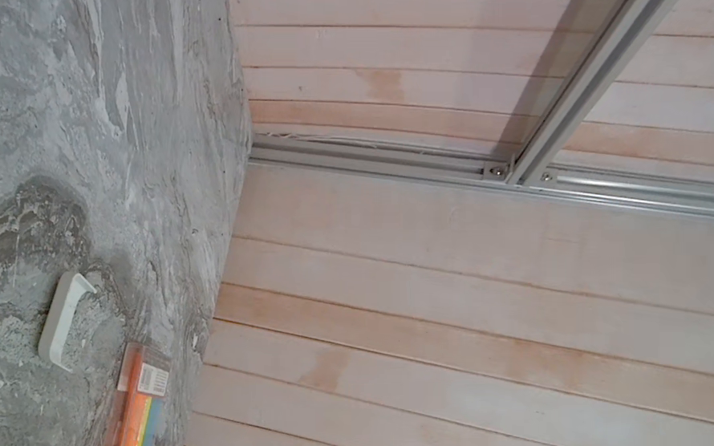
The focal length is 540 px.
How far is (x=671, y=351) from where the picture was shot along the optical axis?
2.749 feet

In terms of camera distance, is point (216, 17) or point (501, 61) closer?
point (216, 17)

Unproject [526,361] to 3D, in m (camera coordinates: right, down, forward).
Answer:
(0.216, 0.180, 0.816)

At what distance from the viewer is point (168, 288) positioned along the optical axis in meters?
0.512

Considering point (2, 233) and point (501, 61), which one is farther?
point (501, 61)

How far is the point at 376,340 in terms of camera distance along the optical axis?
0.805m

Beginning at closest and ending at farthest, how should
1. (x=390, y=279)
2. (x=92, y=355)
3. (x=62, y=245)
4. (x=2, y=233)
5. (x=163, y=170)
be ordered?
(x=2, y=233)
(x=62, y=245)
(x=92, y=355)
(x=163, y=170)
(x=390, y=279)

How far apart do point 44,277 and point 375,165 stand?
63.6 centimetres

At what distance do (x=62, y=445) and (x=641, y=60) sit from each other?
67.9 centimetres

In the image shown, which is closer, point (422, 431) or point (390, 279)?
point (422, 431)

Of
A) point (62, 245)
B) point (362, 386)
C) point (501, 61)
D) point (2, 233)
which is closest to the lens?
point (2, 233)

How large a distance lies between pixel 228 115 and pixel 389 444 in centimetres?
46.1

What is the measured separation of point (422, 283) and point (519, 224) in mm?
154

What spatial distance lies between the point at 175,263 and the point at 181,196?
0.207ft

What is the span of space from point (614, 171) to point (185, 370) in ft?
2.057

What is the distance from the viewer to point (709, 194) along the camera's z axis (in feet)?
2.900

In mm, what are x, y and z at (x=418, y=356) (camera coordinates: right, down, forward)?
(81, 178, 803)

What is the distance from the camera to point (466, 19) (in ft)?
2.188

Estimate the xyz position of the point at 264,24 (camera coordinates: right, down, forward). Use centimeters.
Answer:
(-11.2, -21.3, 66.5)

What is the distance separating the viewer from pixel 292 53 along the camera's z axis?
0.711 meters

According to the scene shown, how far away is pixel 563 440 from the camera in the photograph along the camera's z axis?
0.784 meters

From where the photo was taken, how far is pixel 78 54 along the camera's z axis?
298mm

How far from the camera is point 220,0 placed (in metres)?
0.566
